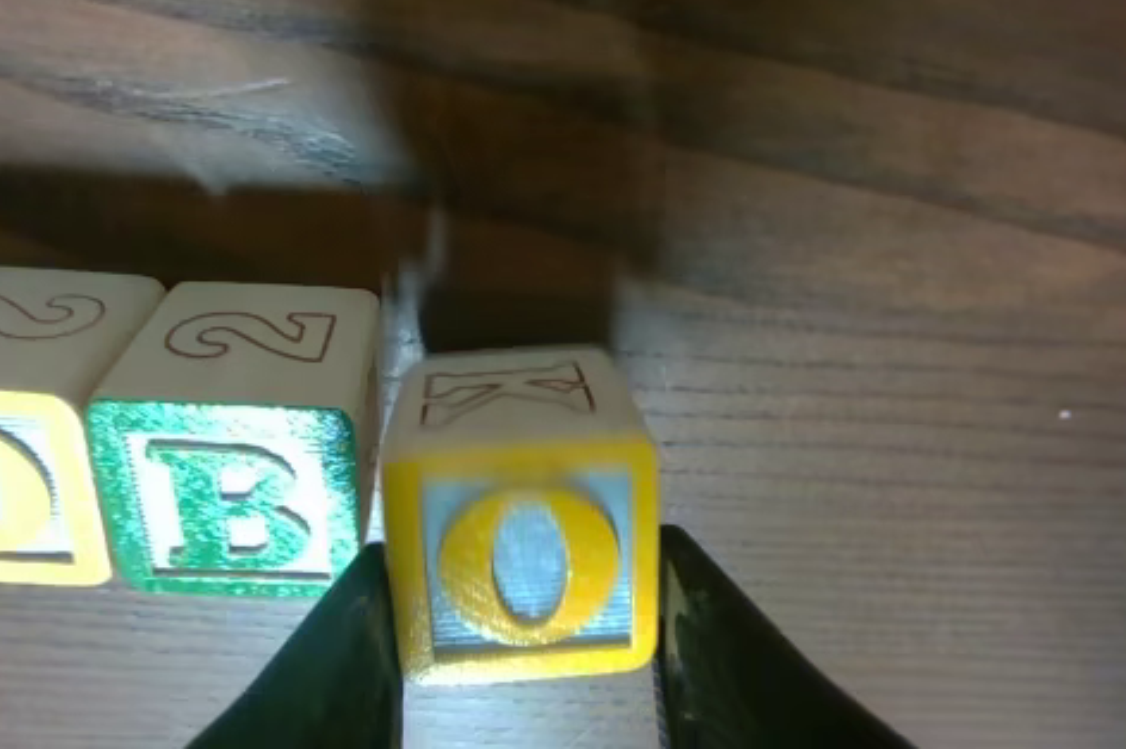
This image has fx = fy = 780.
The yellow cube located at (521,454) has a width of 30 mm.
In this image, the depth of the yellow cube located at (521,454) is roughly 85 mm.
